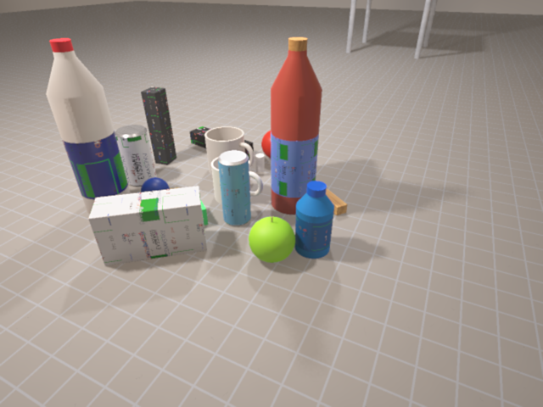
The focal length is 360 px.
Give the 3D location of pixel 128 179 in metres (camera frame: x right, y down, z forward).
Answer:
(-0.315, -0.053, 0.785)

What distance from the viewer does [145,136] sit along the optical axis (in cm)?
75.0

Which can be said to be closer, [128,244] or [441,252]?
[128,244]

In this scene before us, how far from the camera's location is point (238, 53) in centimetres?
205.6

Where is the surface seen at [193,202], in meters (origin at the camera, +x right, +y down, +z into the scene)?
(-0.123, -0.002, 0.563)

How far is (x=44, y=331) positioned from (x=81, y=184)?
0.928 ft

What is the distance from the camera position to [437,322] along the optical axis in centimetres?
48.4

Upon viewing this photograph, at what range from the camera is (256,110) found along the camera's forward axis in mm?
1220

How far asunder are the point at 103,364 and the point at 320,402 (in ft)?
0.866

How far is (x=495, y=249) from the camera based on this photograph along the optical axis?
24.01 inches

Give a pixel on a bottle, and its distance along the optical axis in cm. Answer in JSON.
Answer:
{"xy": [314, 221], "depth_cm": 55.0}

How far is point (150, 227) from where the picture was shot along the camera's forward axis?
22.04 inches

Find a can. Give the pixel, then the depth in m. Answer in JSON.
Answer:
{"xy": [136, 153], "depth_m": 0.748}

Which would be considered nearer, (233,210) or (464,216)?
(233,210)

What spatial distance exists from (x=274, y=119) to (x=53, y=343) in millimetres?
461

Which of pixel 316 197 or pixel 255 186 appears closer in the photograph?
pixel 316 197

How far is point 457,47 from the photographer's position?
2185 millimetres

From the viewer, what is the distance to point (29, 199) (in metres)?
0.750

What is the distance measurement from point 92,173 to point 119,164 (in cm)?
5.0

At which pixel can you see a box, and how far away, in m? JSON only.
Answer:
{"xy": [148, 225], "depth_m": 0.557}
